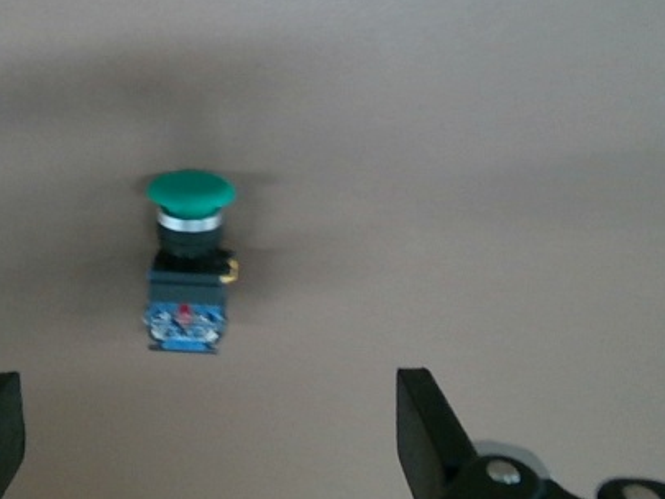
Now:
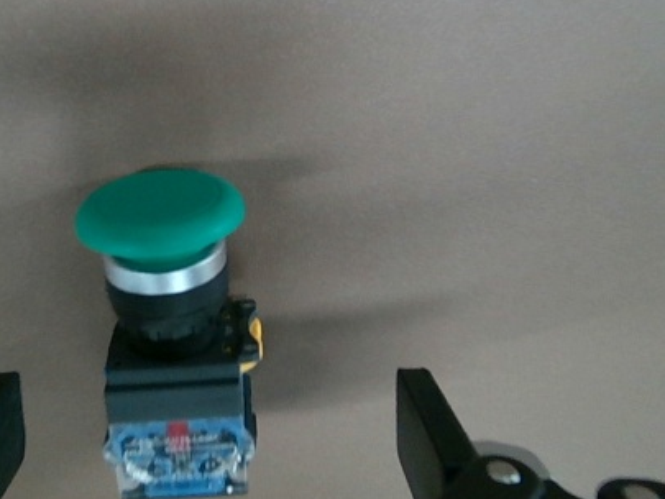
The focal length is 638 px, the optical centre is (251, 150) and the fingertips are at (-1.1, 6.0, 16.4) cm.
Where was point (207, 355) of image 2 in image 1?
[206, 269]
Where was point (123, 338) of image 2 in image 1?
[162, 253]
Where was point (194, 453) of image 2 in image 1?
[191, 325]
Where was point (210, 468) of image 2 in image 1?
[200, 335]
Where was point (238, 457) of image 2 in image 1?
[216, 330]
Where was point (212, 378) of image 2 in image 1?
[207, 282]
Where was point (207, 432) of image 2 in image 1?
[200, 313]
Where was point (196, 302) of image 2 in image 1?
[204, 239]
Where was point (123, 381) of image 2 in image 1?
[158, 278]
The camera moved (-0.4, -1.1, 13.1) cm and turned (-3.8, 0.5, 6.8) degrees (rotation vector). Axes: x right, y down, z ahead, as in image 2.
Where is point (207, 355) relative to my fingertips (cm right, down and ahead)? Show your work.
Match in image 1: (206, 269)
Lens distortion: small
Without the rotation = (206, 269) rotated by (3.8, -0.5, -6.8) degrees = (213, 231)
Parallax in y = 231 - 355 = -124 px
Pixels from centre = 231 - 150 = 81 px
Depth = (focal length * move down - pixels from centre * move ahead) / parallax = (638 * (-1.1) - 81 * 13.1) / (-124) = (-701.8 - 1061.1) / (-124) = -1762.9 / (-124) = 14.2 cm
Right of the camera = (x - centre x) * depth / focal length = (207 - 251) * 14.2 / 638 = -1.0 cm
Down from the camera = (y - centre y) * depth / focal length = (355 - 150) * 14.2 / 638 = 4.6 cm
Offset = (right, down, depth) - fingertips = (-1.0, 4.6, 14.2) - (-1.1, 6.0, 16.4) = (0.1, -1.4, -2.2) cm
Between the fingers? maybe
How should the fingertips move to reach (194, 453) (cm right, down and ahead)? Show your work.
Match in image 1: (191, 325)
Lens distortion: small
Without the rotation = (191, 325) rotated by (3.8, -0.5, -6.8) degrees = (205, 287)
Parallax in y = 287 - 453 = -166 px
Pixels from centre = 287 - 150 = 137 px
Depth = (focal length * move down - pixels from centre * move ahead) / parallax = (638 * (-1.1) - 137 * 13.1) / (-166) = (-701.8 - 1794.7) / (-166) = -2496.5 / (-166) = 15.0 cm
Right of the camera = (x - centre x) * depth / focal length = (194 - 251) * 15.0 / 638 = -1.3 cm
Down from the camera = (y - centre y) * depth / focal length = (453 - 150) * 15.0 / 638 = 7.1 cm
Offset = (right, down, depth) - fingertips = (-1.3, 7.1, 15.0) - (-1.1, 6.0, 16.4) = (-0.2, 1.1, -1.4) cm
Between the fingers? maybe
